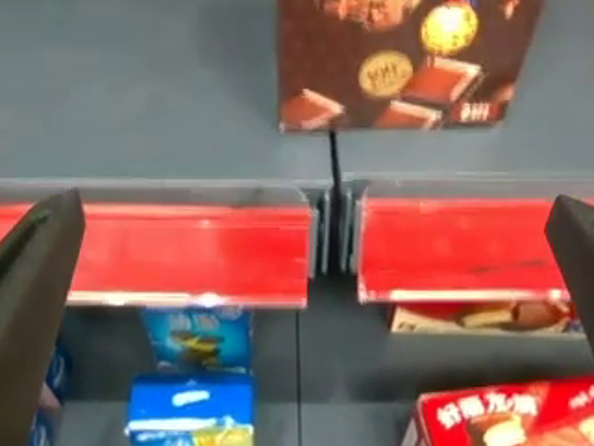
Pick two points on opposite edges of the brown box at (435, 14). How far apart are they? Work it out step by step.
Physical size ≈ 9.1 cm
Edge pixels: (276, 14), (539, 14)
Size in the image = 539 − 276 = 263 px
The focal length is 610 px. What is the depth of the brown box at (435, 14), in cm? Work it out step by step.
Depth = focal length × physical size / size in the image = 610 × 9.1 / 263 = 21.1 cm
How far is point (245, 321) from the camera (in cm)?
53.9
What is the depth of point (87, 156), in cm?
23.9
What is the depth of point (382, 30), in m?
0.210
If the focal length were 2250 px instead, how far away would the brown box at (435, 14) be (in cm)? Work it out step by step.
Depth = focal length × physical size / size in the image = 2250 × 9.1 / 263 = 77.9 cm
